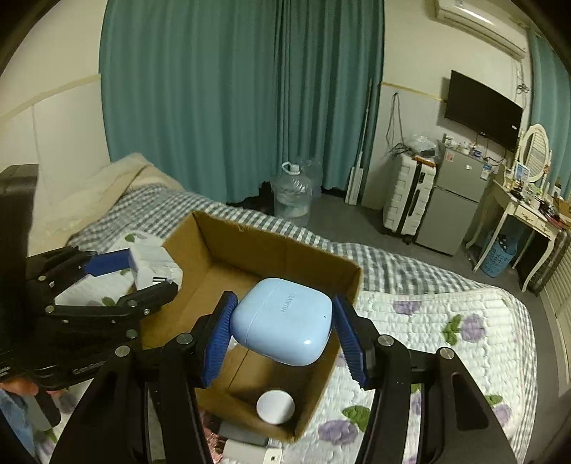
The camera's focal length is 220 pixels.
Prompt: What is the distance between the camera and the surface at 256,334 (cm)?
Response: Approximately 9.3 cm.

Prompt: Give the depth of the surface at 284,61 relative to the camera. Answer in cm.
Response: 150.4 cm.

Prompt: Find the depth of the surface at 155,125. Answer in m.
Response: Roughly 0.896 m from the viewpoint.

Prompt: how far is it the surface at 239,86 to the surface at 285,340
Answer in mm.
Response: Straight line: 1686 mm.

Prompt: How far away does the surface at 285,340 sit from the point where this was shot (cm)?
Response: 9.0 cm or so.

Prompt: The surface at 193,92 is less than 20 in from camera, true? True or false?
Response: false

